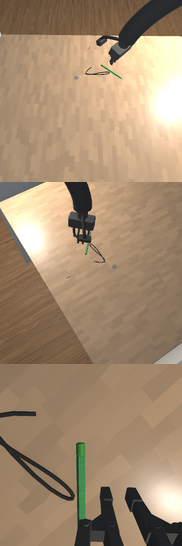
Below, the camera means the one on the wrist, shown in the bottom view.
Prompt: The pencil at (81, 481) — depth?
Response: roughly 133 mm

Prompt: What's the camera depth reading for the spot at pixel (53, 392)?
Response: roughly 126 mm

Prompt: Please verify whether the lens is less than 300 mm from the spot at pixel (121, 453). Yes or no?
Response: yes

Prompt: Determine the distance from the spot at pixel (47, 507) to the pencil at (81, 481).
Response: roughly 51 mm

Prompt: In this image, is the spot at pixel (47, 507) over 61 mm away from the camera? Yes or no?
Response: yes

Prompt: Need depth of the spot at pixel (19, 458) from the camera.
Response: roughly 129 mm

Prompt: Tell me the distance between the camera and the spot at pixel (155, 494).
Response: roughly 150 mm

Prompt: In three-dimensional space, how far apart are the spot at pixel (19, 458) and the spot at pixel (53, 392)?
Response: roughly 72 mm

